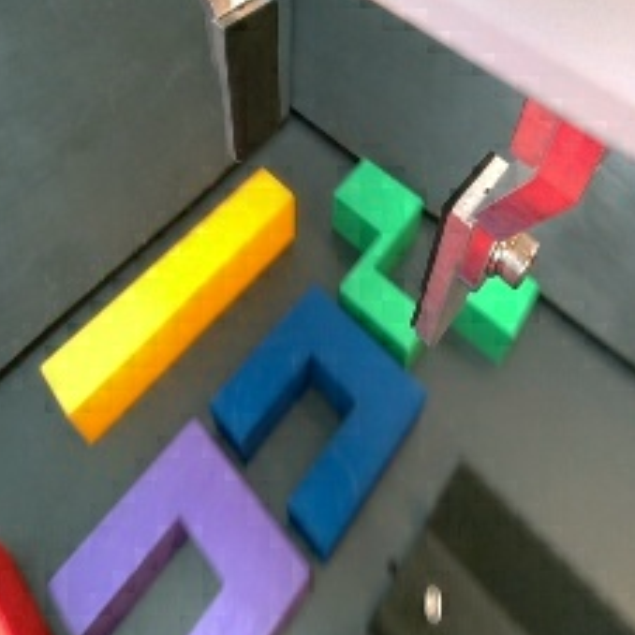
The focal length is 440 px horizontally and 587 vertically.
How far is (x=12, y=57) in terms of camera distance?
0.303m

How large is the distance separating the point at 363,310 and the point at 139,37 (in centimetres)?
25.0

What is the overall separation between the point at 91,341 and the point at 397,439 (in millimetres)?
205

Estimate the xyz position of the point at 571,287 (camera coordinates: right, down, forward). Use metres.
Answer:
(0.196, -0.017, 0.342)

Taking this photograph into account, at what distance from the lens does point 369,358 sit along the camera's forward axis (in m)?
0.295

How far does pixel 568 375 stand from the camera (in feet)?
1.076

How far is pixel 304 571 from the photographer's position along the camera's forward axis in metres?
0.237

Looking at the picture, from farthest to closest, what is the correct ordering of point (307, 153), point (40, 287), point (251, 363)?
1. point (307, 153)
2. point (40, 287)
3. point (251, 363)

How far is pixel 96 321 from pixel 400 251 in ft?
0.772

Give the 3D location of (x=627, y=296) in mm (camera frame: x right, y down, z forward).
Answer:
(228, -12, 325)

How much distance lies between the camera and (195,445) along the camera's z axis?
26.6 centimetres

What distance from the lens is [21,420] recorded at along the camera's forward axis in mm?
302

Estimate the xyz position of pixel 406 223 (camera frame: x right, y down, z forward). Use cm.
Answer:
(7.0, -5.6, 35.1)

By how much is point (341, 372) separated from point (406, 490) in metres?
0.071

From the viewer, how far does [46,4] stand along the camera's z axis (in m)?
0.313

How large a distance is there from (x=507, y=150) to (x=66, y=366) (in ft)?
1.149

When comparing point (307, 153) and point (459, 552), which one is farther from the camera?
point (307, 153)

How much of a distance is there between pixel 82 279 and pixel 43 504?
5.05 inches

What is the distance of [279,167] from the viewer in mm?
420

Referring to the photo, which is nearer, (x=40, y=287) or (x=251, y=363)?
(x=251, y=363)

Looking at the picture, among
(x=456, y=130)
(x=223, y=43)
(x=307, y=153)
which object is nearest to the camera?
(x=223, y=43)

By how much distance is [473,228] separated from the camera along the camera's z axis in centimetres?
10.7
